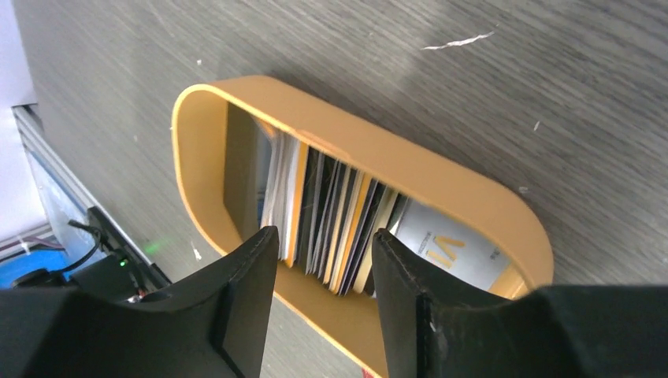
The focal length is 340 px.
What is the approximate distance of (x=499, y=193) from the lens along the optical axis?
0.402 ft

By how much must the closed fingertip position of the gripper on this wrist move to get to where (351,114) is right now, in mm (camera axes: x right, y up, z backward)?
(13, 53, -2)

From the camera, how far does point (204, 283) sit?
84 millimetres

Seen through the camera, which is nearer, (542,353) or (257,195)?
(542,353)

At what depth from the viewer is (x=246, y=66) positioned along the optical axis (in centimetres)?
19.1

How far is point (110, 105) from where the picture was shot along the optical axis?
313 mm

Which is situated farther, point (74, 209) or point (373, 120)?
point (74, 209)

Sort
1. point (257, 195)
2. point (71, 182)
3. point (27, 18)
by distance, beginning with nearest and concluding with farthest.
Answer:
point (257, 195) → point (27, 18) → point (71, 182)

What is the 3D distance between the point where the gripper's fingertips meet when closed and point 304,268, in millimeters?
46

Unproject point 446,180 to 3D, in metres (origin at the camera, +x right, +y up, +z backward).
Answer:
(0.041, 0.004, -0.120)

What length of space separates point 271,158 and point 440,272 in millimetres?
94

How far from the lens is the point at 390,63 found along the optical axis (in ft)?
0.467

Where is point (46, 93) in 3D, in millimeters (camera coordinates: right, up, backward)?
(-339, 119, -402)

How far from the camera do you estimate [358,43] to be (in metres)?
0.147

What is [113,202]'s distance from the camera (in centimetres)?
41.2

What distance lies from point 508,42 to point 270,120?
89mm

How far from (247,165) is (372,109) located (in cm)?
7.8

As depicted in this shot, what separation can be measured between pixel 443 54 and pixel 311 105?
5.7cm

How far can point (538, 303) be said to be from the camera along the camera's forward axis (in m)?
0.036

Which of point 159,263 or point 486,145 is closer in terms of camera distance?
point 486,145

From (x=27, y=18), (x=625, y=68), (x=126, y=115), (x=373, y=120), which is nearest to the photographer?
(x=625, y=68)

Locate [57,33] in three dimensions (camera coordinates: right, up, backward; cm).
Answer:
(-25.8, 15.2, -31.9)

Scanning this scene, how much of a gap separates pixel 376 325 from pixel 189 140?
142mm

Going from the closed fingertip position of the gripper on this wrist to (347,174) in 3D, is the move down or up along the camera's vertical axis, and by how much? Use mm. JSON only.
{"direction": "up", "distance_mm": 26}

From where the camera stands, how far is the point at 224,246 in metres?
0.207

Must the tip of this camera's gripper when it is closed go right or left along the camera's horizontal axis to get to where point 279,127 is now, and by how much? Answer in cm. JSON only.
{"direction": "left", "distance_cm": 1.8}

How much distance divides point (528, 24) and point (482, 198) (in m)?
0.058
